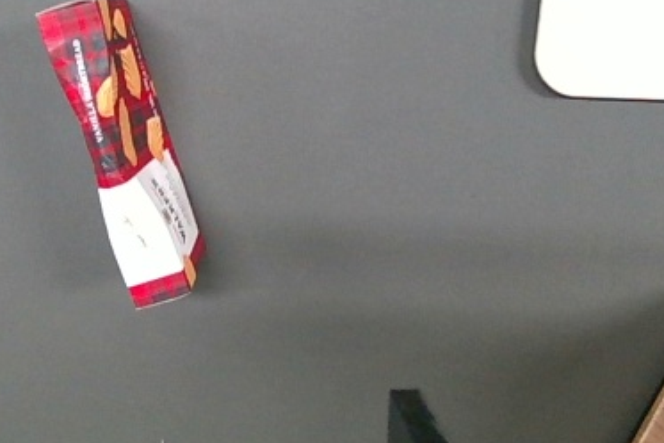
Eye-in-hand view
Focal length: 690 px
**Question:** teleop check: sideways distance from claw to the box at column 121, row 150? Report lengths in mm. Reply in plain English.
**Answer:** Around 62 millimeters left.

**Question:** Give the depth of the box at column 121, row 150 relative to the camera. Report lengths in mm. Reply in plain English.
**Answer:** 476 millimeters.

